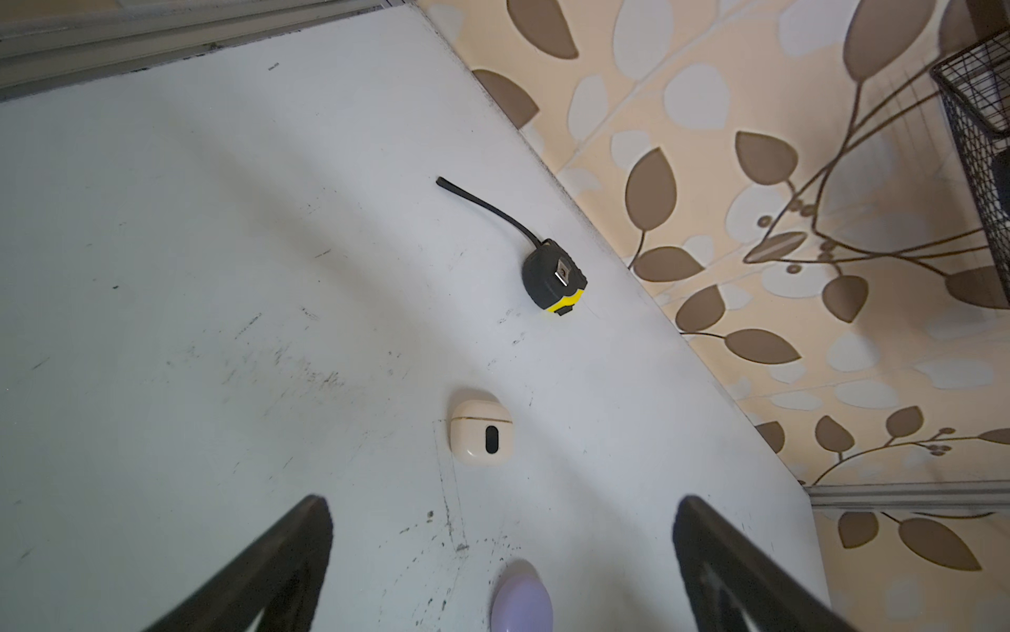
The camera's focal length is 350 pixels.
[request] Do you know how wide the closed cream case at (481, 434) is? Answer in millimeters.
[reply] 51 mm.
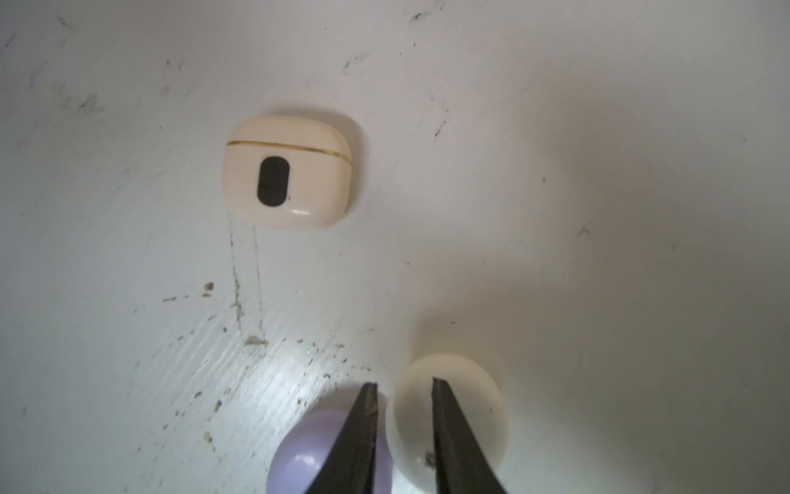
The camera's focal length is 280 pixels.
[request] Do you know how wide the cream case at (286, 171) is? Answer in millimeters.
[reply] 52 mm.
